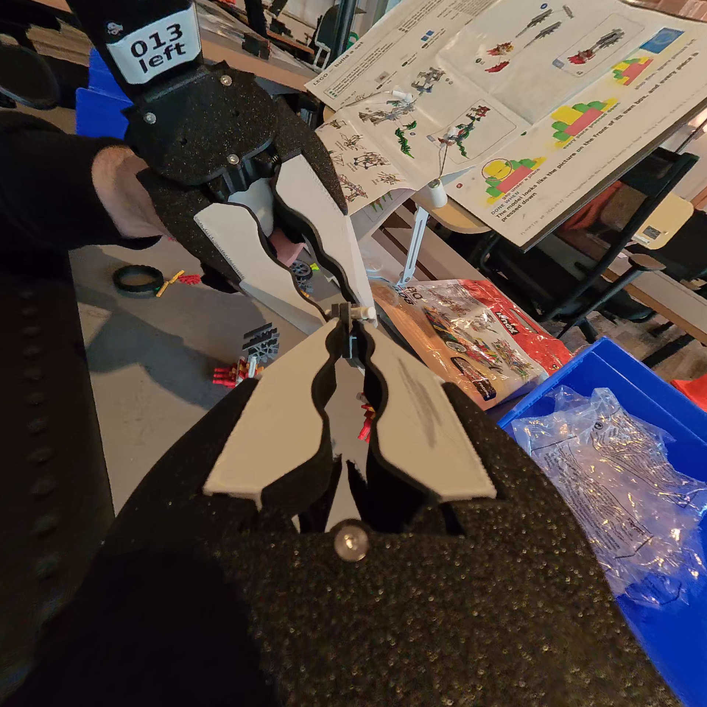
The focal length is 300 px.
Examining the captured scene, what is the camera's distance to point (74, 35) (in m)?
2.111

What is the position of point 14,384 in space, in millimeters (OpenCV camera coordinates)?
(-232, 21, 203)

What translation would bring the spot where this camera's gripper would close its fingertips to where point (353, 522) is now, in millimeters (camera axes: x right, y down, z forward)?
(0, 146, 78)

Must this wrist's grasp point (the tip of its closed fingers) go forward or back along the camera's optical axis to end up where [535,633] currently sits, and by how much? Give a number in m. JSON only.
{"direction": "back", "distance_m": 0.111}

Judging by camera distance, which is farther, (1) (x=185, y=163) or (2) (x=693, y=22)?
(2) (x=693, y=22)

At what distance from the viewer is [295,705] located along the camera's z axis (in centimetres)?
3.6

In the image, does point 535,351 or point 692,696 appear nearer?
point 692,696

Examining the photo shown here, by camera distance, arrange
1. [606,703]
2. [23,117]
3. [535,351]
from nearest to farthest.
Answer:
[606,703]
[23,117]
[535,351]

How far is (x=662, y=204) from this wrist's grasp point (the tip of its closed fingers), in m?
2.100

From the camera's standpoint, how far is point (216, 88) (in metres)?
0.153

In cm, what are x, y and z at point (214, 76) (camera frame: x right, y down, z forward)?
(-7.2, -14.4, 15.4)

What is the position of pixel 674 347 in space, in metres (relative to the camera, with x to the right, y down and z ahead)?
(1.572, -0.028, 1.453)

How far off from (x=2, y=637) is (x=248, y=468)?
186 mm

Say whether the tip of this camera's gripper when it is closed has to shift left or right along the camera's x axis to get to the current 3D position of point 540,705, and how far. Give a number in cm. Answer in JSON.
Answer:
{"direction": "right", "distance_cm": 2.2}

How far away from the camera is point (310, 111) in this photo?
36.29 inches

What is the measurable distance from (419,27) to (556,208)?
363 mm

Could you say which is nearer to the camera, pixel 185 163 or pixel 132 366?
pixel 185 163

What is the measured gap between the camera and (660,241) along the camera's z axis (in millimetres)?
1461

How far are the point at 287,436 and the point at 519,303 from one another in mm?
1579

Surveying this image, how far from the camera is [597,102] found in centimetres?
30.4

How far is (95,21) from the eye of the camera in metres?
0.107

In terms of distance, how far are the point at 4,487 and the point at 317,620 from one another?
0.766ft

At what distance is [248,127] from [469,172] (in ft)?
0.882

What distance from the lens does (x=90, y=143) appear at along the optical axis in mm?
207

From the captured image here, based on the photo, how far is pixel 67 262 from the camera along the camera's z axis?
29.1 cm

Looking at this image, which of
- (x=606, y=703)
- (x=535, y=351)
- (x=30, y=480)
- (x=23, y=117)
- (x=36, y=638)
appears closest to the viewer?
(x=606, y=703)

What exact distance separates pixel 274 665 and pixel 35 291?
35.0 cm
